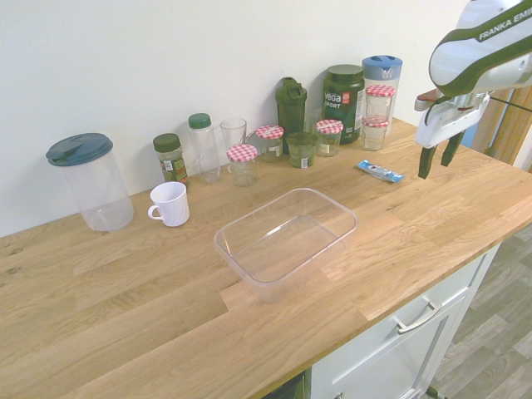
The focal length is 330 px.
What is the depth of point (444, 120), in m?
0.637
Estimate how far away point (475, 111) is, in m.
0.692
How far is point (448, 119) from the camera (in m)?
0.644
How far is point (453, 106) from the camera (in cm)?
63.0
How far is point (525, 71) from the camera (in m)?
0.493
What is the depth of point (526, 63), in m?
0.486
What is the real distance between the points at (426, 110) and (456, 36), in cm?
15.0
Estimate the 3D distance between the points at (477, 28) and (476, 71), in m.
0.056
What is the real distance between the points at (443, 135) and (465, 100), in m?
0.076
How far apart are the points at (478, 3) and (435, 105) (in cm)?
16.9
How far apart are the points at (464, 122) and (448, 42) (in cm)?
24.7
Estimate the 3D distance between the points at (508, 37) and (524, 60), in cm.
10.3
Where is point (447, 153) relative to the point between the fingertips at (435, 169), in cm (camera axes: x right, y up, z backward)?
3.0, 3.7, -0.2
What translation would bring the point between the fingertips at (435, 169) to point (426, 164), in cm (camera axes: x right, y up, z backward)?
-4.4, 0.7, 4.7
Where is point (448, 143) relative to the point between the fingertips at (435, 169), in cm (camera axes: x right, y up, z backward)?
2.6, 5.9, 0.9
